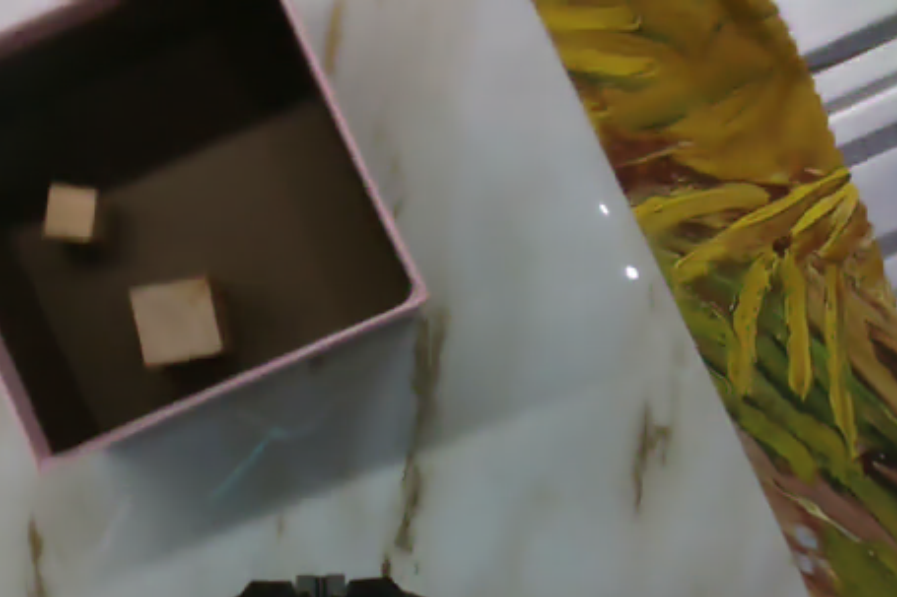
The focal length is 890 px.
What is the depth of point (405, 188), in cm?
36.6
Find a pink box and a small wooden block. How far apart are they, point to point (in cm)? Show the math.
Pink box: at (144, 99), depth ~ 36.7 cm
Small wooden block: at (176, 306), depth ~ 33.8 cm
Gap in the image plane ~ 8.8 cm
Depth gap = 36.7 - 33.8 = 2.9 cm
Straight-line distance = sqrt(gap in the image plane**2 + depth gap**2) = sqrt(8.8**2 + 2.9**2) = 9.3 cm
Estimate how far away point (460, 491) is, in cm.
36.5
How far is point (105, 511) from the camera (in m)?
0.371
